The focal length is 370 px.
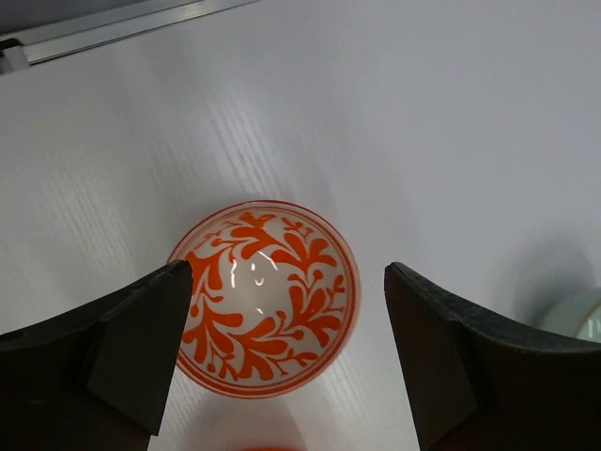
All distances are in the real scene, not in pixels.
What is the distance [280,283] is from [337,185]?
0.268 feet

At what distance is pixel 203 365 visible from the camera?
0.208m

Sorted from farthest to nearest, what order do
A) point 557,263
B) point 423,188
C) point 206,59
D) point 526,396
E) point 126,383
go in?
point 557,263 → point 423,188 → point 206,59 → point 126,383 → point 526,396

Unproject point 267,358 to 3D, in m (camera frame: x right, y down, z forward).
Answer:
(-0.023, 0.081, 0.233)

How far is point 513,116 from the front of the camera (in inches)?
11.90

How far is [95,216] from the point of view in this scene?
229 mm

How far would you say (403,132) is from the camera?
0.278 m

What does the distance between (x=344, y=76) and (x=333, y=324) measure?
17.2 cm

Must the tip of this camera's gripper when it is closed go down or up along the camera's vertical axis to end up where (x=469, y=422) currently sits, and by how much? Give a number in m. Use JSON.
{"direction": "down", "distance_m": 0.025}

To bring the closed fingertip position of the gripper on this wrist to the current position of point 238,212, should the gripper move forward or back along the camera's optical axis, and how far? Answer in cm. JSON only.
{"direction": "forward", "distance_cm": 5.4}

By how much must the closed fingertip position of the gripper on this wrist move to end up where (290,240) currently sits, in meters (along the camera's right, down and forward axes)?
(-0.002, -0.010, 0.090)

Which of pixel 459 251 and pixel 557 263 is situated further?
pixel 557 263

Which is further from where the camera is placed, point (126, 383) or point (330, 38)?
point (330, 38)

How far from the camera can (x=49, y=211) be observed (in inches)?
8.75

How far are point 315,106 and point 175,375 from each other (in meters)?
0.211

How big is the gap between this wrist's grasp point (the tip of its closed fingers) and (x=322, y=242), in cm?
7.7

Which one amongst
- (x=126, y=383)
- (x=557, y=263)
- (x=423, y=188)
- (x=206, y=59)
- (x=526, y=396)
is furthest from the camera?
(x=557, y=263)

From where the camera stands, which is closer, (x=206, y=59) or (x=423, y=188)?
(x=206, y=59)

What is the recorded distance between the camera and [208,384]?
20.3 cm

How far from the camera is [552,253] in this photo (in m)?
0.332

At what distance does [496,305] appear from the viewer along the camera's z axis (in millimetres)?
321

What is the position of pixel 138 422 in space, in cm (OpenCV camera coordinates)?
(-4.7, 5.4, 10.3)

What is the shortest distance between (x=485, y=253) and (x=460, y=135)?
0.333ft

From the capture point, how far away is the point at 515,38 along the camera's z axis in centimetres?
29.4

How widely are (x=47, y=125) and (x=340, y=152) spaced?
187 millimetres

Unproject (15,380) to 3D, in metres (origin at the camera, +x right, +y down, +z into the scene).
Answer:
(-0.047, 0.024, 0.060)

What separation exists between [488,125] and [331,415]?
10.48 inches
